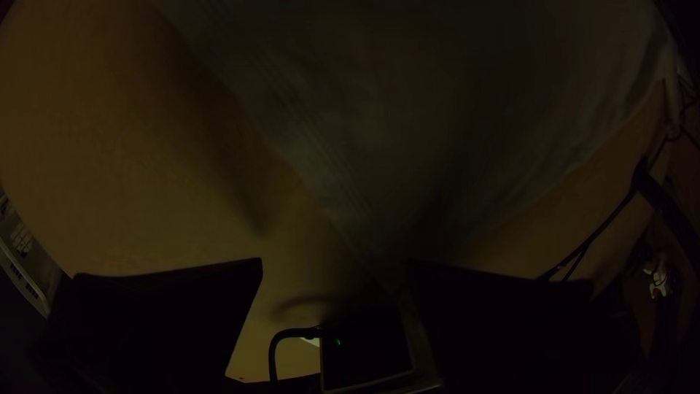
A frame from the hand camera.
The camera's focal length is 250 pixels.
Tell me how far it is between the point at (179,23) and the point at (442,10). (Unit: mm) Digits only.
96
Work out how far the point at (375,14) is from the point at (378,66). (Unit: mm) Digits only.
20
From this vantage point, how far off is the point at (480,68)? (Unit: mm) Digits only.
79
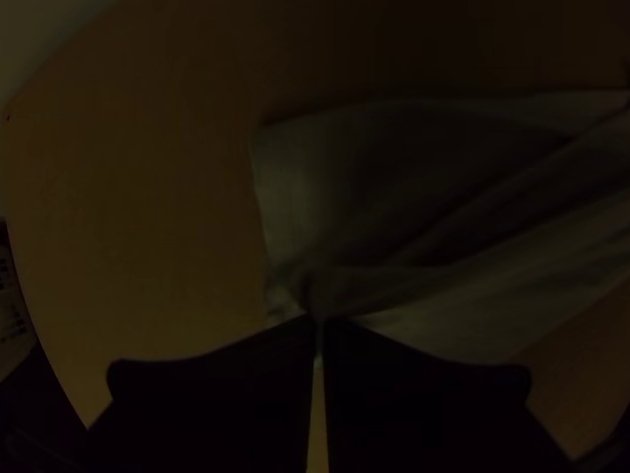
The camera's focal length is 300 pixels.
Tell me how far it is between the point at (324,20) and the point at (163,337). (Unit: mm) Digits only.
269
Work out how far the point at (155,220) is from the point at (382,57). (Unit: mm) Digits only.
200
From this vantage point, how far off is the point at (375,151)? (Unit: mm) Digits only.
165
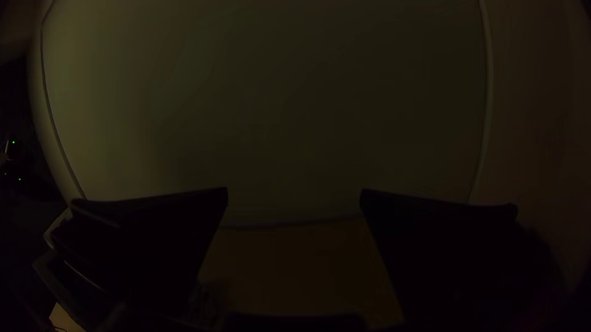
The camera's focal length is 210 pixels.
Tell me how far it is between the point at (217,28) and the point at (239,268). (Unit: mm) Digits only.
564
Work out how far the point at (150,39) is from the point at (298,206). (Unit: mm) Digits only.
604
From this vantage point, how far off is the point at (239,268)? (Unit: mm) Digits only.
438
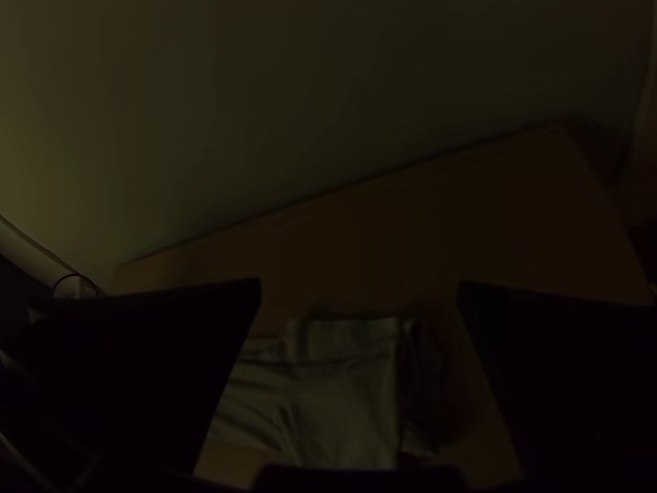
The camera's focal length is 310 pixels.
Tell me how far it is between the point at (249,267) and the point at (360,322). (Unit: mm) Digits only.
245
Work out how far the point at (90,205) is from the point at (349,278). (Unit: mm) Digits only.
650
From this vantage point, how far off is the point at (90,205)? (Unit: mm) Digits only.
604
